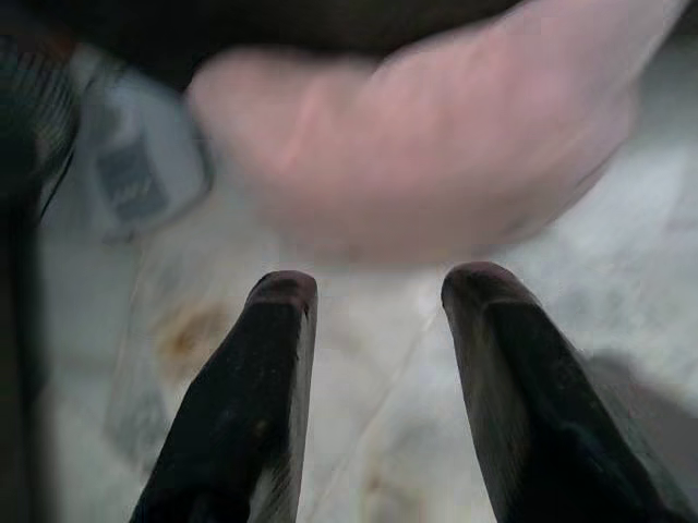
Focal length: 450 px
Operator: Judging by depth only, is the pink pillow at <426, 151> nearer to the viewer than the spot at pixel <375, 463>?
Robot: yes
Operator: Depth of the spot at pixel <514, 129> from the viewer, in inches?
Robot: 14.3 inches
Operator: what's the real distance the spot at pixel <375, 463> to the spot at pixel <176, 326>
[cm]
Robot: 41.5 centimetres
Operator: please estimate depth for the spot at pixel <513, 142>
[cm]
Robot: 37.0 centimetres
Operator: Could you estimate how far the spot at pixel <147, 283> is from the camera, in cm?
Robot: 80.4 centimetres
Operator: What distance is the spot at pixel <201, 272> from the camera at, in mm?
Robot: 783 millimetres
